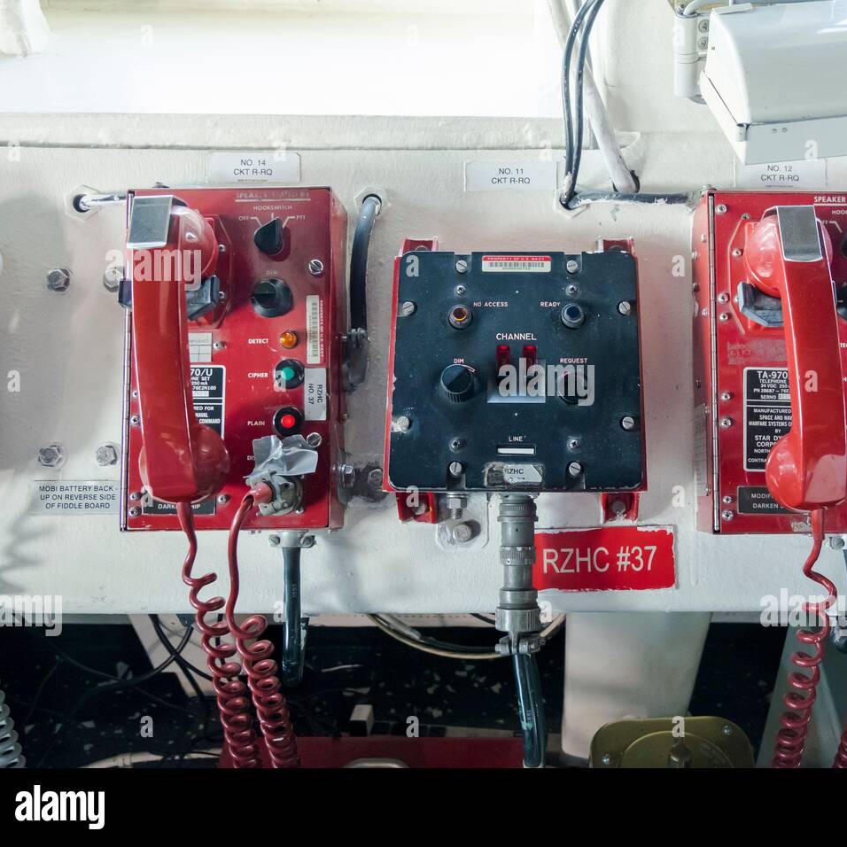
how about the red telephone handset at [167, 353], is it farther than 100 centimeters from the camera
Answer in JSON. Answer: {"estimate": false}
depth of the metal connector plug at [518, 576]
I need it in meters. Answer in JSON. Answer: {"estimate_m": 0.641}
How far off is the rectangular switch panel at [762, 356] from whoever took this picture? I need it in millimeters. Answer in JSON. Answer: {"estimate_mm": 677}
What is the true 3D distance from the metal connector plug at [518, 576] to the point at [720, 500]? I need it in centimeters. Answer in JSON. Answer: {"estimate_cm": 16.5}
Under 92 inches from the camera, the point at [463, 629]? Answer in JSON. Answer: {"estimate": true}
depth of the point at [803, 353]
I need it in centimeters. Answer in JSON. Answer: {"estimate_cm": 59.5}
